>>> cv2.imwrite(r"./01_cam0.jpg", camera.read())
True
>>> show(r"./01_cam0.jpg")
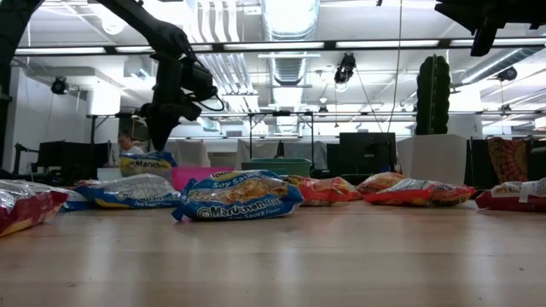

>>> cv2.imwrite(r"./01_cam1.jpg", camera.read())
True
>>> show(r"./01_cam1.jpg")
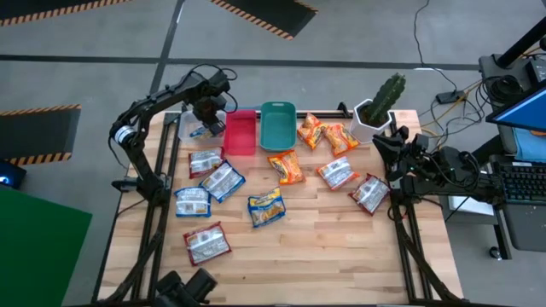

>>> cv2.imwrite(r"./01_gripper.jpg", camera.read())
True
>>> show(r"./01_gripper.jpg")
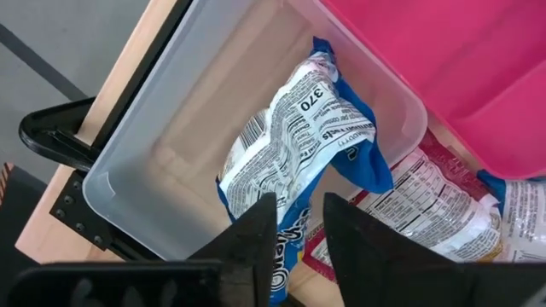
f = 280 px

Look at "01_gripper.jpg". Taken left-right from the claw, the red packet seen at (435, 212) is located 9cm to the right.
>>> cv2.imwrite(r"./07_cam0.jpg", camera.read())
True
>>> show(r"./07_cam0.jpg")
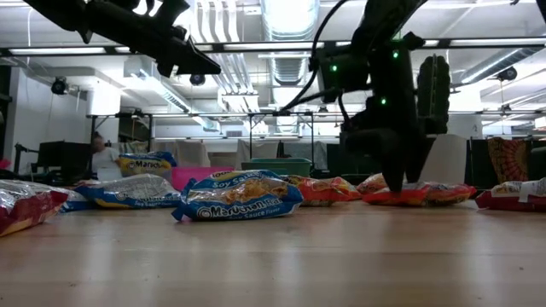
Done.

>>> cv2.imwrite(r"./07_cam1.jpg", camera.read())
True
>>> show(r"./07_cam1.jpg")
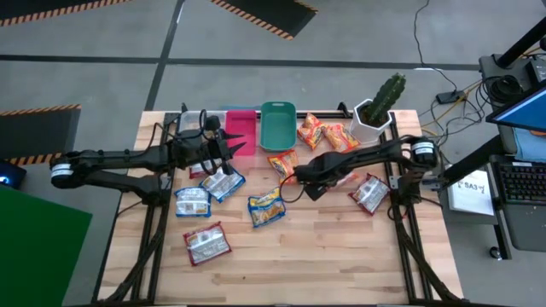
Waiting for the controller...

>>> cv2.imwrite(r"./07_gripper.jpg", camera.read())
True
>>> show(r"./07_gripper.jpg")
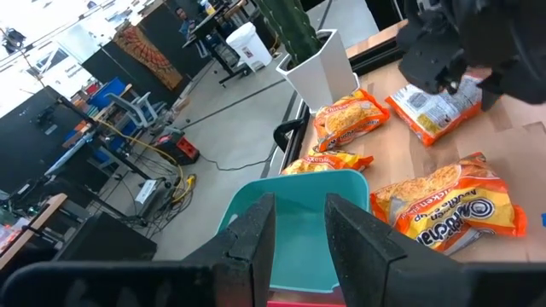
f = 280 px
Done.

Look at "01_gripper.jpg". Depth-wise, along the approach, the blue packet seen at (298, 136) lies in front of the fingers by 3cm.
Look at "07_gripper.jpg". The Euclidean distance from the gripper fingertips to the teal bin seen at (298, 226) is 33cm.
